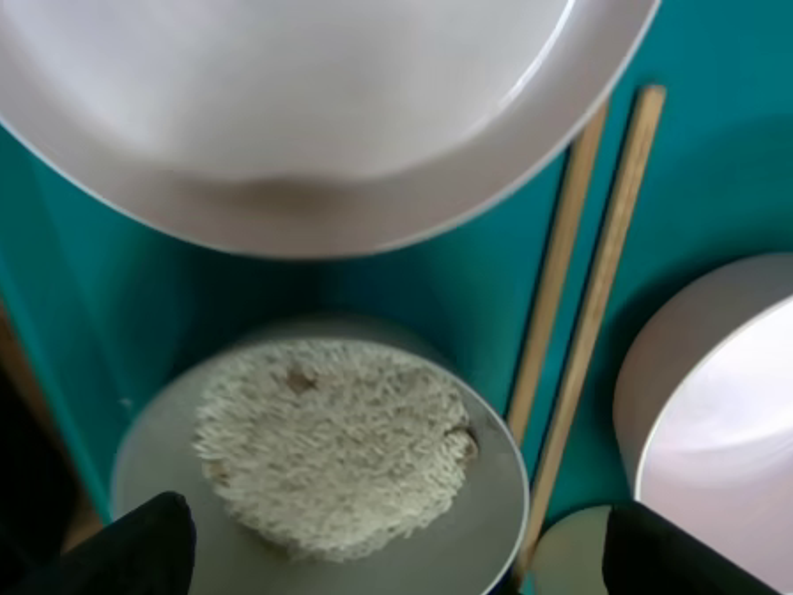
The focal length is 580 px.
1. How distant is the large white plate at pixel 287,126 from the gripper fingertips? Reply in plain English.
The distance from the fingertips to the large white plate at pixel 287,126 is 4.5 in.
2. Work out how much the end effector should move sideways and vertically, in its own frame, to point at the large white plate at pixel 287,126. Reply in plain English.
The in-plane displacement from the gripper axis to the large white plate at pixel 287,126 amounts to 1.2 in left and 2.0 in up.
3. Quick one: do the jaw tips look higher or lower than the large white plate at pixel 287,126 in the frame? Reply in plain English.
The jaw tips are lower in the frame.
